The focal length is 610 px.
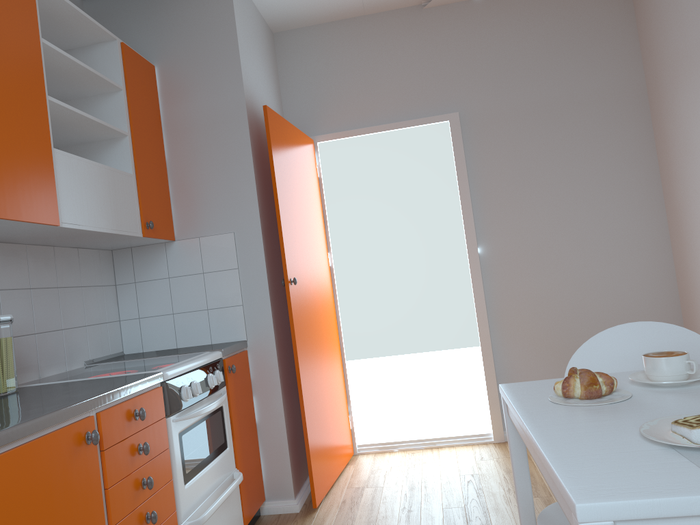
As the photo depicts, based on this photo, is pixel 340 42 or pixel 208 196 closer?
pixel 208 196

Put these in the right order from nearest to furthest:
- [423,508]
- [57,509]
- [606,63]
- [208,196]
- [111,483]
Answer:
[57,509], [111,483], [423,508], [208,196], [606,63]

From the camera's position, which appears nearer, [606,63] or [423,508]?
[423,508]

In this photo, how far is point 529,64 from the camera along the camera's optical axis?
3764 millimetres

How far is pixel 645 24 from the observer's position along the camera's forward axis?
11.6ft

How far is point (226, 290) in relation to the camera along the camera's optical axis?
3.07 meters

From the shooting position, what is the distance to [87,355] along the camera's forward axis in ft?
9.30

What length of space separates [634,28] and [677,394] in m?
3.15

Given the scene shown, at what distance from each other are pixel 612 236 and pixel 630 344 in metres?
2.16

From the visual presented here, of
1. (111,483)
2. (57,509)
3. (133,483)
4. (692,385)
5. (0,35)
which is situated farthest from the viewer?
(0,35)

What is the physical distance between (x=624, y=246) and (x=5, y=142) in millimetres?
3302

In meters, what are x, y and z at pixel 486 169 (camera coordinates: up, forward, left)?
(0.54, 3.79, -0.97)

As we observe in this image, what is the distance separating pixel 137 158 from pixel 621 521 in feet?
8.31

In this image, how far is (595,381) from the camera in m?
1.27

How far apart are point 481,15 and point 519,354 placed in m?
2.13

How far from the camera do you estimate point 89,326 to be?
2.88 meters

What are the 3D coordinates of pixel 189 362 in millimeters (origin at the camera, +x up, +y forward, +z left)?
(-412, 2335, 548)

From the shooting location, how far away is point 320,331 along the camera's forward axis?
346 centimetres

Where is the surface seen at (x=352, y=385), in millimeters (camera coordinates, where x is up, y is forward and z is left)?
(-2767, 12950, -441)

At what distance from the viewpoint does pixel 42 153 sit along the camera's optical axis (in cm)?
209

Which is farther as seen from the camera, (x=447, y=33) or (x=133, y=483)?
(x=447, y=33)

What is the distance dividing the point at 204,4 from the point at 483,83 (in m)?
1.76

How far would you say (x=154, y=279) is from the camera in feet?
10.3
